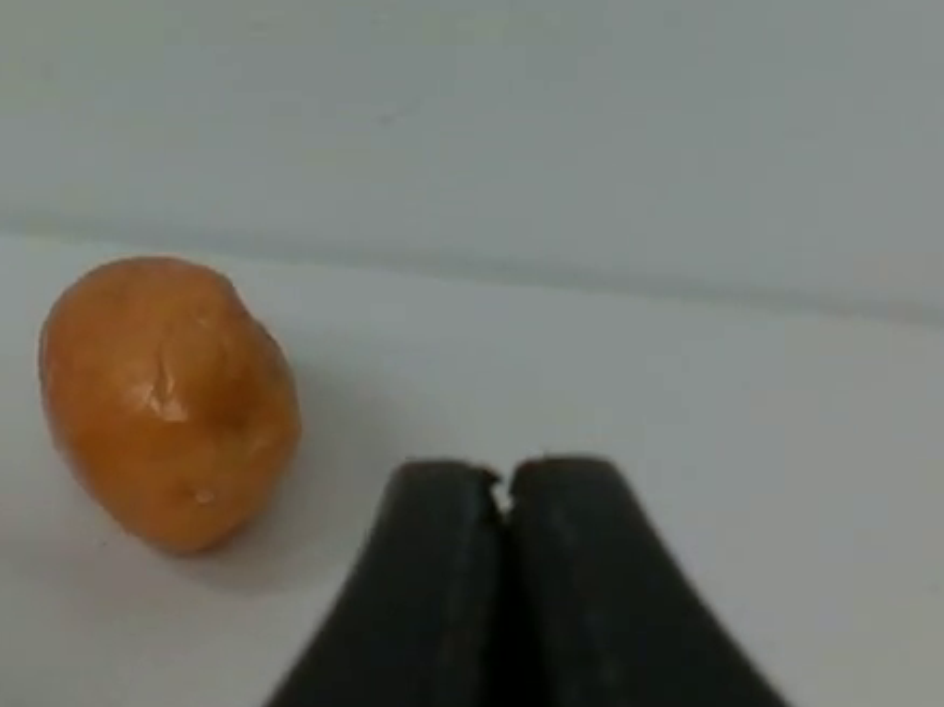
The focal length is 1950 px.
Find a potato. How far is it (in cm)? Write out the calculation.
Position in the image: (171, 399)
Edge pixels: (76, 280), (256, 515)
Size in pixels = sqrt((256 - 76)^2 + (515 - 280)^2) = 296 px
Actual size: about 7.7 cm
Depth = focal length * actual size / size in pixels = 1950 * 7.7 / 296 = 50.7 cm
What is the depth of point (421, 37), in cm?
59.1
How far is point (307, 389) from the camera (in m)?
0.57
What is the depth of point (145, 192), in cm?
63.5
